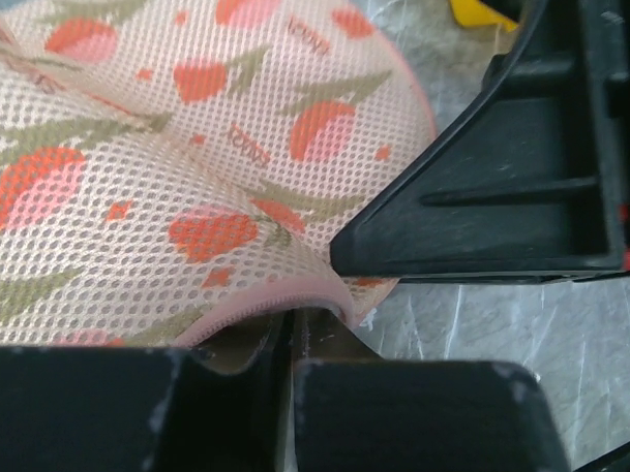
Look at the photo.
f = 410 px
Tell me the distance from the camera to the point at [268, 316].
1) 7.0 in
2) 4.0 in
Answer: 2) 4.0 in
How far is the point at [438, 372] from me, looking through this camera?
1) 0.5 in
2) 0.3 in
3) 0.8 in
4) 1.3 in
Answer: 4) 1.3 in
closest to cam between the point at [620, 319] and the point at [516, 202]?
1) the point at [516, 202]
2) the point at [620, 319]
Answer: 1) the point at [516, 202]
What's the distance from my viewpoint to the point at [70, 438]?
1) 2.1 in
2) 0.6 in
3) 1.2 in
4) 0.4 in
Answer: 3) 1.2 in
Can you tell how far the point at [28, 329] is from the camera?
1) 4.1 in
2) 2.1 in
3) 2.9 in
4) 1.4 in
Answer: 1) 4.1 in
